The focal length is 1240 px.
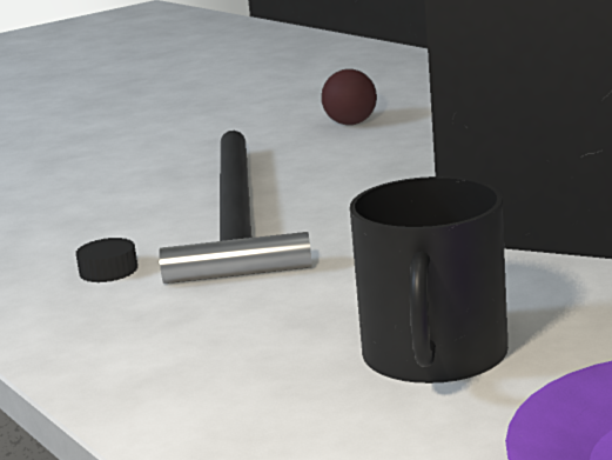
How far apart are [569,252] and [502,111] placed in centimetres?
11.3

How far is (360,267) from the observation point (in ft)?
2.432

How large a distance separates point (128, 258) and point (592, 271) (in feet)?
1.117

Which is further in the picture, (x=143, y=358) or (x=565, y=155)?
(x=565, y=155)

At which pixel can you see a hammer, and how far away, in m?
[235,232], 0.933 m

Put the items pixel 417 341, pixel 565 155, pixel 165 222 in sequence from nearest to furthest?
pixel 417 341
pixel 565 155
pixel 165 222

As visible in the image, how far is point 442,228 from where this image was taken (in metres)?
0.702

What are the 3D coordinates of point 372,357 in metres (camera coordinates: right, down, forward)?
(0.041, 0.077, 0.755)

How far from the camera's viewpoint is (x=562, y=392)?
680 millimetres

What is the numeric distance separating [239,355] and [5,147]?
1.989 ft

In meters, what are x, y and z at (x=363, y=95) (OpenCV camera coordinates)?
(0.057, -0.133, 1.235)

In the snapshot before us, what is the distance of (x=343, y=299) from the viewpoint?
2.828 feet

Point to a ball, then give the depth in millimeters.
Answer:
(349, 97), 1232 millimeters

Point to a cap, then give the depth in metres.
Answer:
(107, 259), 0.926 metres

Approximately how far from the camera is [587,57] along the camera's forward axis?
84.0cm

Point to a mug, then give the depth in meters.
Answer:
(432,273), 0.711 meters

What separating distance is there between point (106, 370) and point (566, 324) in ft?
0.968

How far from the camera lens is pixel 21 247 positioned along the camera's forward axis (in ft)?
3.344

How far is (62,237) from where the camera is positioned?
1.034 metres

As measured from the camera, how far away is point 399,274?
0.717m

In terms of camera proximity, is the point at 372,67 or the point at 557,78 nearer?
the point at 557,78
